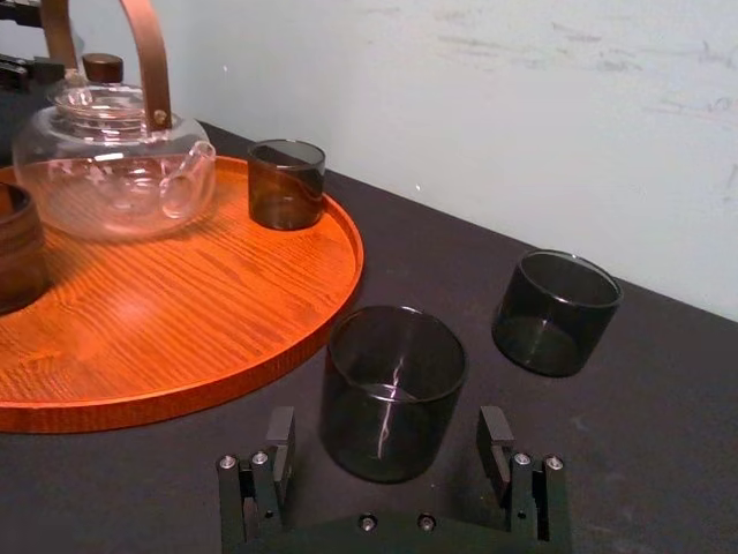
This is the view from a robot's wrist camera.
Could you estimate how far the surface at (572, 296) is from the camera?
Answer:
32.0 cm
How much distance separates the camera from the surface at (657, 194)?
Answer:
39.0 cm
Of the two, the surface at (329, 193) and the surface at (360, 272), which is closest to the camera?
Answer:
the surface at (360, 272)
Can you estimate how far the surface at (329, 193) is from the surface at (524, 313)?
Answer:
27.5 cm
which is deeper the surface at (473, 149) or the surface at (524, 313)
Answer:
the surface at (473, 149)
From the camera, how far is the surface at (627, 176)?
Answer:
39.6 cm
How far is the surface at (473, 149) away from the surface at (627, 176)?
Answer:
14.3 cm
